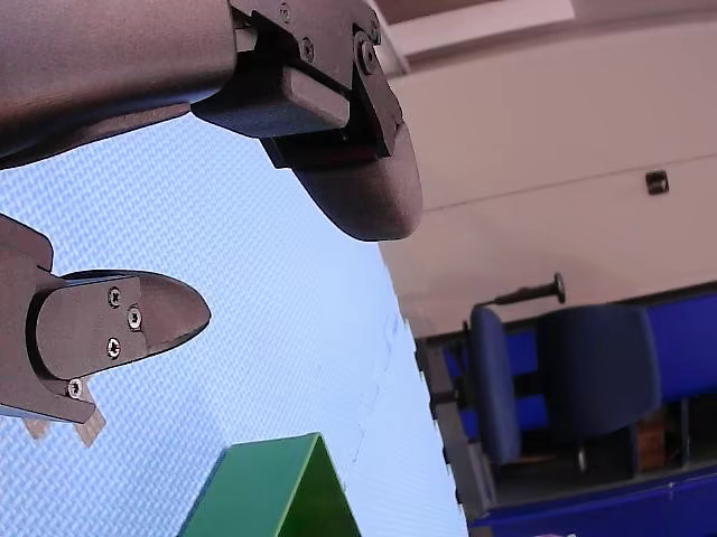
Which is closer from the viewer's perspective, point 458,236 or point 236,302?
point 236,302

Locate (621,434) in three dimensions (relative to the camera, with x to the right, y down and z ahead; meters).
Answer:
(1.451, 0.585, 3.130)

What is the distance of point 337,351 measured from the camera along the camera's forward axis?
50.0 cm

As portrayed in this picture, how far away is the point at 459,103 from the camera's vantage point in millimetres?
2370

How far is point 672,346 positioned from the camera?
2495 mm

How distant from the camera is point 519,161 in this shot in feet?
7.86

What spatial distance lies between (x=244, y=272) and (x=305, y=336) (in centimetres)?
8.0

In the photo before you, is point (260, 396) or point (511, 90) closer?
point (260, 396)

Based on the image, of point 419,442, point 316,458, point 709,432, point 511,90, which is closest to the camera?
point 316,458

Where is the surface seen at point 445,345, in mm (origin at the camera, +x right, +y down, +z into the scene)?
(504, 137, 2679)

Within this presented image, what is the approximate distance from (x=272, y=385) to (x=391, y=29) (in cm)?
241.5

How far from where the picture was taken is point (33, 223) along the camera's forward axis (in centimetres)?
23.3

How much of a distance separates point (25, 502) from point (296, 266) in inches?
10.99

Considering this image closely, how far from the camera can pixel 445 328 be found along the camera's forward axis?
272.3 cm

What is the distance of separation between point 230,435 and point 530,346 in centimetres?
247.7

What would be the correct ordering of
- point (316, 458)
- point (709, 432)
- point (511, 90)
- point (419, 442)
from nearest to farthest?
point (316, 458) → point (419, 442) → point (511, 90) → point (709, 432)

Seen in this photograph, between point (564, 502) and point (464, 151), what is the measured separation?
4.821ft

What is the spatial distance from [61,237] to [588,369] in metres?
2.27

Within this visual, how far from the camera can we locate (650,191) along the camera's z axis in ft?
7.49

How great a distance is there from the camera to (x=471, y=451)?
2898mm

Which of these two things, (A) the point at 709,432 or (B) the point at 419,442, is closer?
(B) the point at 419,442

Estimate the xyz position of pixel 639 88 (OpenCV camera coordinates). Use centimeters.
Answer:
(110.4, -72.0, 215.0)

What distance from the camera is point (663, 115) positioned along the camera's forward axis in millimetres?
2160
